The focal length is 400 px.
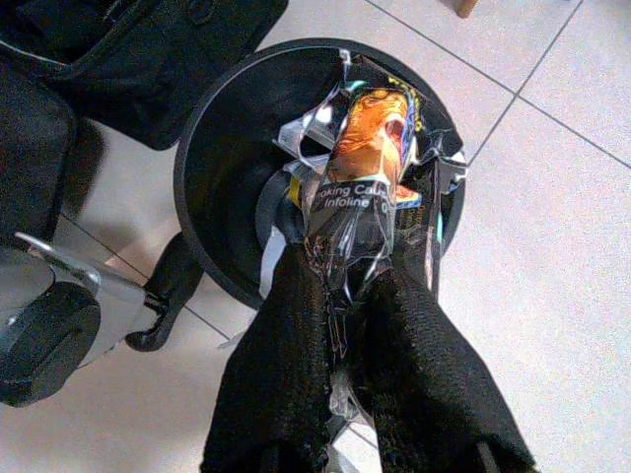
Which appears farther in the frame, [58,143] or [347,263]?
[58,143]

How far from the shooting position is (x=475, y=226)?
1.958ft

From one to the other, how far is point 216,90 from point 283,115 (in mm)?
95

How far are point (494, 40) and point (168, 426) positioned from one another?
767mm

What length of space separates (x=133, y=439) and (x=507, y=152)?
69.4 cm

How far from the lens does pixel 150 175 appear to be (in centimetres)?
59.1

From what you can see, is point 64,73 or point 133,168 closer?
point 64,73

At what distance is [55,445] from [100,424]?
0.07 meters

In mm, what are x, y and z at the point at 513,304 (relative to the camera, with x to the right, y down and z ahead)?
(295, 103, 578)

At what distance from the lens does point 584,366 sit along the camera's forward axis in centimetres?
55.9

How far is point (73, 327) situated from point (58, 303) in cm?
2.1

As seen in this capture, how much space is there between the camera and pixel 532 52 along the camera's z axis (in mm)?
620

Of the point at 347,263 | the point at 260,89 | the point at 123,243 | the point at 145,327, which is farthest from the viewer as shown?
the point at 123,243

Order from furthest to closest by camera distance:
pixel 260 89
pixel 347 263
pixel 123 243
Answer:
1. pixel 123 243
2. pixel 260 89
3. pixel 347 263

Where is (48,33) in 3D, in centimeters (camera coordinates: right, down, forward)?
(-24.4, -18.7, 36.0)

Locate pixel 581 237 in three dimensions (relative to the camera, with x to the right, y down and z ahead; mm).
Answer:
(402, 4, 585)

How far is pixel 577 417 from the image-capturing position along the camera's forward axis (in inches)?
21.66

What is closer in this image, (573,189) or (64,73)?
(64,73)

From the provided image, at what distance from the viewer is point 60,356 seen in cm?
26.5

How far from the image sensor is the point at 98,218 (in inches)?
23.30

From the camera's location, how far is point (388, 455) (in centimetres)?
6.6

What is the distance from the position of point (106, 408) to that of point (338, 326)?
1.987 ft

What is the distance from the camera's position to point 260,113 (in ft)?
1.27
